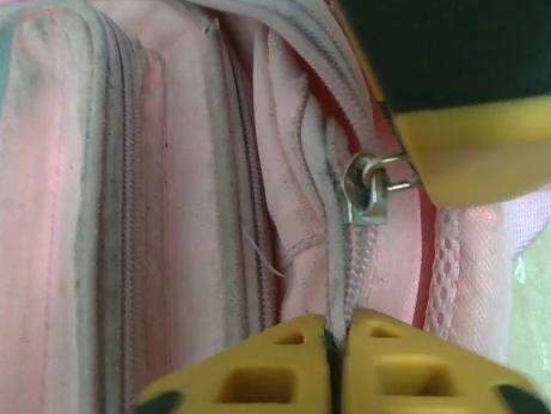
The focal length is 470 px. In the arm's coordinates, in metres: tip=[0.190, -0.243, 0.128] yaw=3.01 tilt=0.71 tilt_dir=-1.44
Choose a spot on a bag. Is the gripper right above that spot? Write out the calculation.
Bag: at (163, 109)
Where the gripper would land: (389, 297)
Gap right in the picture ≈ -0.065 m
Gap up in the picture ≈ 0.062 m
Picture right, in the arm's axes = (cos(yaw), sin(yaw)) = (cos(3.01), sin(3.01)) = (-0.991, 0.131)
Picture up, in the arm's axes = (-sin(yaw), cos(yaw)) = (-0.131, -0.991)
Move = gap right * picture right + gap up * picture up = -0.065 * (-0.991, 0.131) + 0.062 * (-0.131, -0.991) = (0.056, -0.070) m
Target = tip + move = (0.190, -0.243) + (0.056, -0.070) = (0.246, -0.313) m
Distance to move = sqrt(0.056^2 + (-0.070)^2) = 0.090 m
Lined up (within 0.02 m)? 0.090 >= 0.02, so no
